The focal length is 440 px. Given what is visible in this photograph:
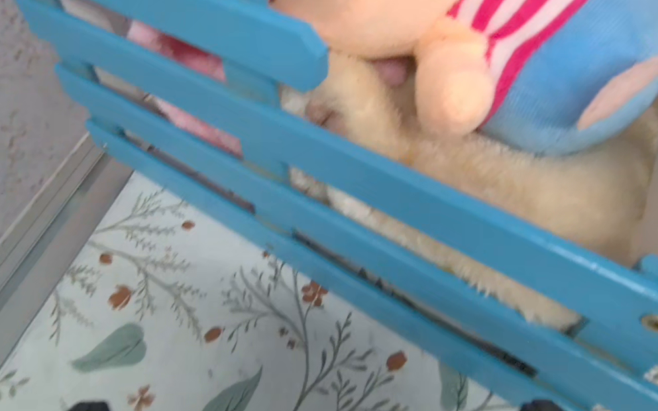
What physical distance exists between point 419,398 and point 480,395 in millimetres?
25

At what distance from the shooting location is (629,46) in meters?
0.138

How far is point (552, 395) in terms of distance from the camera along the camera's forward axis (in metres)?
0.163

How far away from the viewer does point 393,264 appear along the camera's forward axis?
16.3cm

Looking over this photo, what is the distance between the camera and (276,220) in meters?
0.200

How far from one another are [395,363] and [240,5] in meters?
0.147

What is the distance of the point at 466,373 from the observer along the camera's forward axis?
0.619 feet

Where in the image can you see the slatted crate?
[202,67]

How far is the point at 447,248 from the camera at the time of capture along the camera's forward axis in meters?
0.151

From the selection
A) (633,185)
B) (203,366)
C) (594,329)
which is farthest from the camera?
(203,366)

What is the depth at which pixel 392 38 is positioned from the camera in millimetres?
161

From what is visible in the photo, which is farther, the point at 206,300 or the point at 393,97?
the point at 206,300

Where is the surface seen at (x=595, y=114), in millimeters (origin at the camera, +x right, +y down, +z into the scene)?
(90, -29, 147)

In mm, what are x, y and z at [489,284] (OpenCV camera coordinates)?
(52, 24, 146)

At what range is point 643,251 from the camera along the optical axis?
0.125m

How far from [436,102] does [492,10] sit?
37mm

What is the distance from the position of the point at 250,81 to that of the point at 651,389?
0.492 feet

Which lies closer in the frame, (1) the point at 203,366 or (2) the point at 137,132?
(1) the point at 203,366
